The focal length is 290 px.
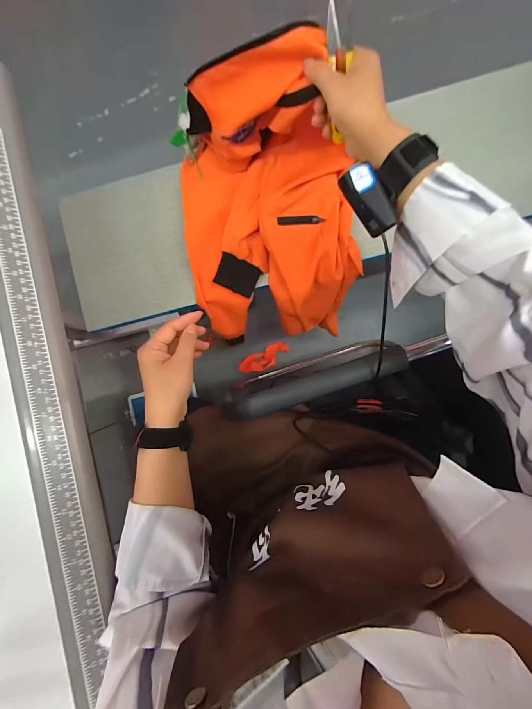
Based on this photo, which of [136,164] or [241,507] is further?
[136,164]

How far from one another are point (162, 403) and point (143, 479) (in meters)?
0.083

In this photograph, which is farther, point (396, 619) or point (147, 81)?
point (147, 81)

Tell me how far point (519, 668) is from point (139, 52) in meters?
1.664

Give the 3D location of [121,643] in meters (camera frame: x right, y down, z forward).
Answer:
(-0.126, 0.251, 0.255)

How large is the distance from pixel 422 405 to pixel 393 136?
0.403m

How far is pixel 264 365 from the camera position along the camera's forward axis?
1019mm

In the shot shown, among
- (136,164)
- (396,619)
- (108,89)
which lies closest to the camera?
(396,619)

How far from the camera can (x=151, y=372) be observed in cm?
32.9

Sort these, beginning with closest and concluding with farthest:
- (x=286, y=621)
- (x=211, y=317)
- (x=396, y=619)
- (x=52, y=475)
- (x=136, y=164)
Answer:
(x=396, y=619) → (x=286, y=621) → (x=52, y=475) → (x=211, y=317) → (x=136, y=164)

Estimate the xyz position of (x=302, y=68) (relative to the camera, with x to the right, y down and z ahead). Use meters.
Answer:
(0.042, -0.329, 0.337)

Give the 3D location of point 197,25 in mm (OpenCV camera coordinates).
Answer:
(-266, -1269, 1133)

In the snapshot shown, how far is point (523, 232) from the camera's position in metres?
0.245

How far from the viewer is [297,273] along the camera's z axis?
20.96 inches

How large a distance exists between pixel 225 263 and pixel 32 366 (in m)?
0.335

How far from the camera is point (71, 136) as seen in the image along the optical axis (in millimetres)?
1104

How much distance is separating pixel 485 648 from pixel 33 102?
5.314 feet

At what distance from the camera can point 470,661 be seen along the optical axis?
0.429 ft

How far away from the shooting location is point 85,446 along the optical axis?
0.331 meters

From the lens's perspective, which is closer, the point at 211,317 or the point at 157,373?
the point at 157,373

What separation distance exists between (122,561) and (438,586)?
0.949 feet

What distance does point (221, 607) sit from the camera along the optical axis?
11.00 inches

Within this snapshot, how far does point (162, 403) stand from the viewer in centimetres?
32.2
